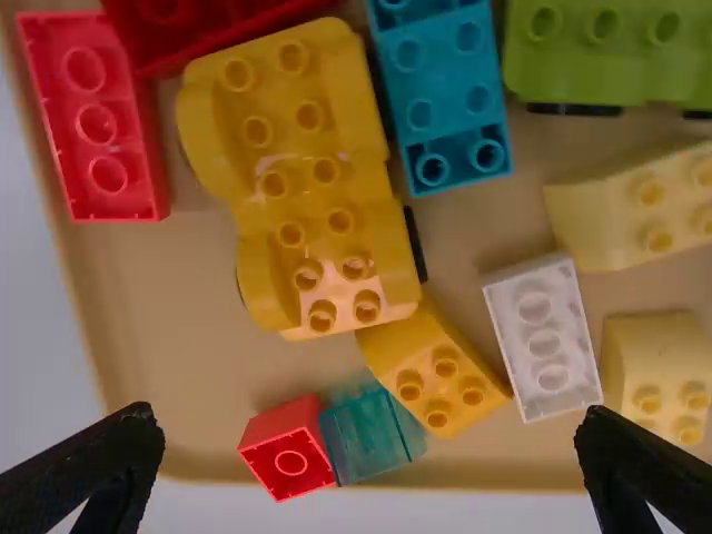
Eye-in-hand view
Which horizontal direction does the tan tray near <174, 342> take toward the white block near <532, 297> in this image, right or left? right
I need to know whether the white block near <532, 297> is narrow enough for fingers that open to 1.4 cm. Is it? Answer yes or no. no
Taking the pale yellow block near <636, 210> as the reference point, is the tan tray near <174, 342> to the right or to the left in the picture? left
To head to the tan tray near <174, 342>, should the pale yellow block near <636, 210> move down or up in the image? down
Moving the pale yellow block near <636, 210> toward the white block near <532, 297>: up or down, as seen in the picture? down
